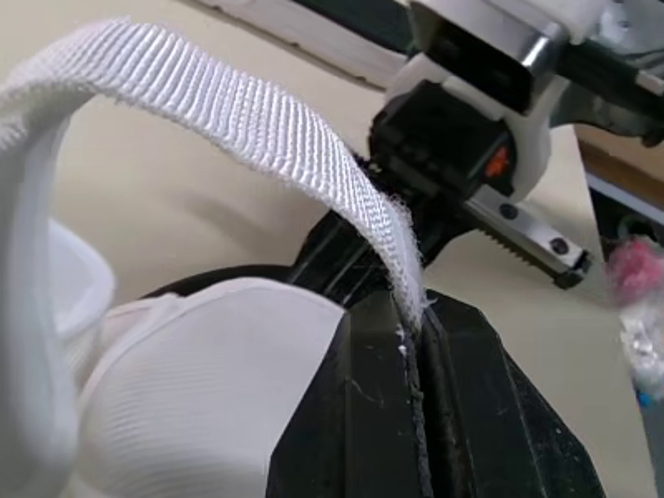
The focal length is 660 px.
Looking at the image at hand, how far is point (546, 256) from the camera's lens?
0.201 metres

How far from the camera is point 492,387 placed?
0.222 ft

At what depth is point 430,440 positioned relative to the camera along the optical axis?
0.221 ft

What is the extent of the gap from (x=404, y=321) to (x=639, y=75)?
0.129 m

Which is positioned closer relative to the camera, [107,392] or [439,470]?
[439,470]

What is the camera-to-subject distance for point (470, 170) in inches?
8.02

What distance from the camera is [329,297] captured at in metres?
0.194

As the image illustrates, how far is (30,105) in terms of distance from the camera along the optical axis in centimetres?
6.6

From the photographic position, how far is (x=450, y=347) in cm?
7.3

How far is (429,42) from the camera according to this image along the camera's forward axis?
19.5 centimetres

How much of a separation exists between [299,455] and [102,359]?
3.26 inches

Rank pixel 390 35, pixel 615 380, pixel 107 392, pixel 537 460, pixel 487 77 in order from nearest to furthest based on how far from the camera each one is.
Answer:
pixel 537 460, pixel 107 392, pixel 487 77, pixel 615 380, pixel 390 35

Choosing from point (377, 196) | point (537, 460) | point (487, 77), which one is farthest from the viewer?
point (487, 77)

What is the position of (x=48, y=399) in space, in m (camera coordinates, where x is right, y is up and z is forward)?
(-0.045, -0.024, 0.103)

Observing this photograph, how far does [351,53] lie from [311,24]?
0.028 meters

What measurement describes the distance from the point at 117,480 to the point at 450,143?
144mm

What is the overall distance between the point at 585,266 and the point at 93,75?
171mm

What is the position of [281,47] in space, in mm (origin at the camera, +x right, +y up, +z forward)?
(-29, 116, 379)

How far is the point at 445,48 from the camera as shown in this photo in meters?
0.192

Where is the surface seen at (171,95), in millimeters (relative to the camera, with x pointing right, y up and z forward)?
(-17, 16, 68)

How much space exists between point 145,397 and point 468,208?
0.404ft

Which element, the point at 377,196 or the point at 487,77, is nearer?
the point at 377,196

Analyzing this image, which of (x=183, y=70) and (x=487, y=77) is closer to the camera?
(x=183, y=70)
